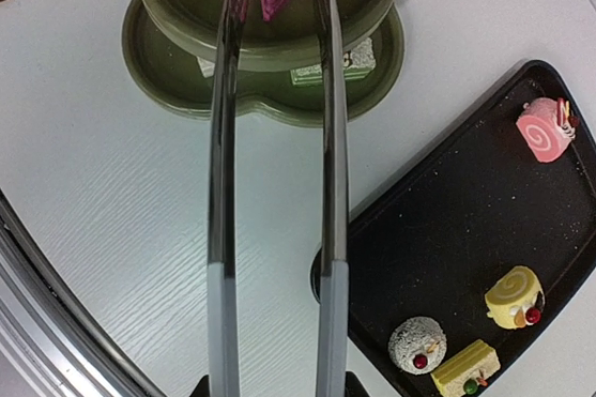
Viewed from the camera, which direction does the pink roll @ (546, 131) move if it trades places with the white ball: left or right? left
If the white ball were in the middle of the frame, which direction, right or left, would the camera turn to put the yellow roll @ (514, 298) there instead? right
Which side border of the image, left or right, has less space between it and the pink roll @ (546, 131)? right
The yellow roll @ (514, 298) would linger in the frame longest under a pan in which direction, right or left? right
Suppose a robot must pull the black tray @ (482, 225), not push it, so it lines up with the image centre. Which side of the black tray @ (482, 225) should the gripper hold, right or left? left
